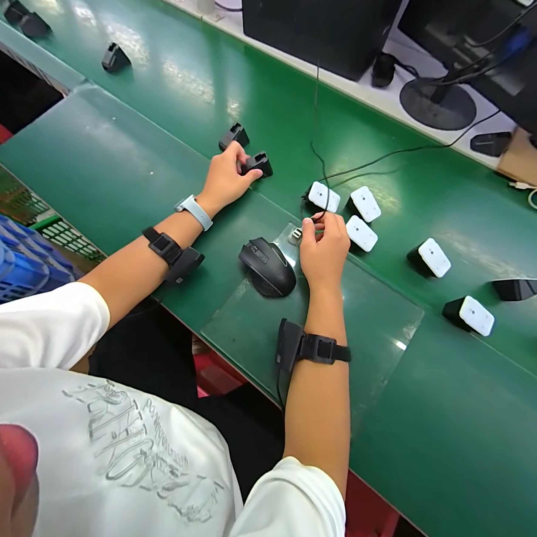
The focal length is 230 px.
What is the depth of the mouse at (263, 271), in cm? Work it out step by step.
Edges: (249, 240), (286, 296)
True span: about 12.2 cm
Apparent span = sqrt((286 - 249)^2 + (296 - 240)^2) = 67 px
Distance = focal length * true span / apparent span = 230 * 12.2 / 67 = 41.9 cm
